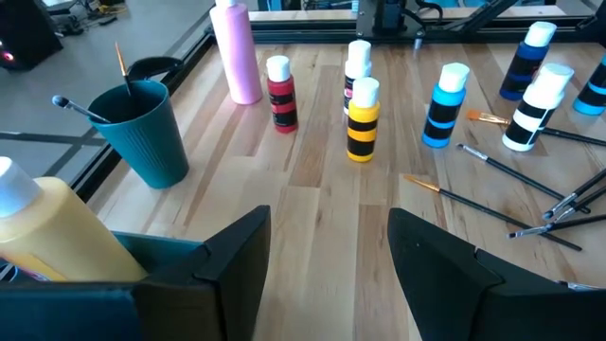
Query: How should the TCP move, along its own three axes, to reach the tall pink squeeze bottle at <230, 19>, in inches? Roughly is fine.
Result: The gripper should go 4 in to the left, 4 in up and 13 in forward.
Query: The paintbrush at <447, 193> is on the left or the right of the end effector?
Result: The answer is right.
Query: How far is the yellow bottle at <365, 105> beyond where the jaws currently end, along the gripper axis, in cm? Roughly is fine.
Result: I'd say 23 cm.
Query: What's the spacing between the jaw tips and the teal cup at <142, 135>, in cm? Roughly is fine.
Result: It measures 27 cm.
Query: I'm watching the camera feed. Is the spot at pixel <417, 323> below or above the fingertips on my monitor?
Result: In the picture, the spot at pixel <417, 323> is below the fingertips.
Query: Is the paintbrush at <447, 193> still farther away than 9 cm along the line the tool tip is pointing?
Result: Yep.
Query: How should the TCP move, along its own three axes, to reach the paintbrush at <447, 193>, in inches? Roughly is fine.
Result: In the gripper frame, the offset from the fingertips to the paintbrush at <447, 193> is 6 in to the right, 3 in down and 8 in forward.
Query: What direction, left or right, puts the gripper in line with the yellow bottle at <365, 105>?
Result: My answer: right.
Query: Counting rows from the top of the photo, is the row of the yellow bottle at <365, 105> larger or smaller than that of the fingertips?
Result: The row number is smaller for the yellow bottle at <365, 105>.
